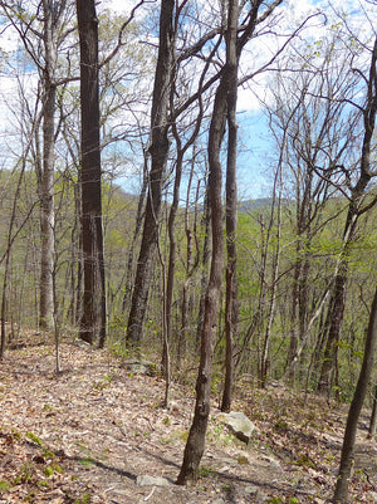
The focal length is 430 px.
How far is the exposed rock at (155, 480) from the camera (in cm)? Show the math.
Edge pixels: (136, 482), (170, 483)
Real size: about 36.8 cm
Apparent size = sqrt((170 - 136)^2 + (483 - 482)^2) = 34 px
Distance = focal length * real size / apparent size = 430 * 36.8 / 34 = 465.4 cm
